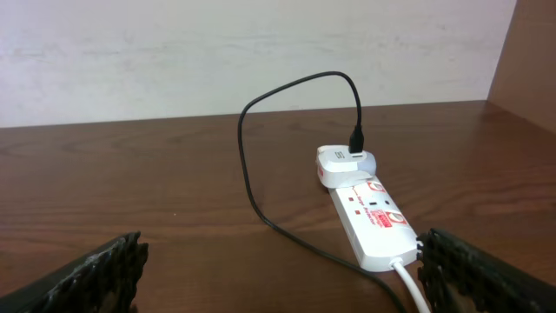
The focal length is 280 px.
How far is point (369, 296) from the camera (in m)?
0.246
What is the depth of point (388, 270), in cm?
26.6
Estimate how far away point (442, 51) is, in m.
0.590
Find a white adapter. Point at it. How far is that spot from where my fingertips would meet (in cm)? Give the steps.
Where the fingertips would meet: pixel (274, 258), depth ≈ 9.5 cm
White adapter: pixel (346, 169), depth ≈ 33.6 cm
Forward = object depth - fingertip depth = 33.6 - 9.5 = 24.1 cm
Right of the fingertips ≈ 8.4 cm
Down from the fingertips ≈ -1.8 cm
Distance = √(forward² + right² + down²) = √(24.1² + 8.4² + (-1.8)²) = 25.6 cm
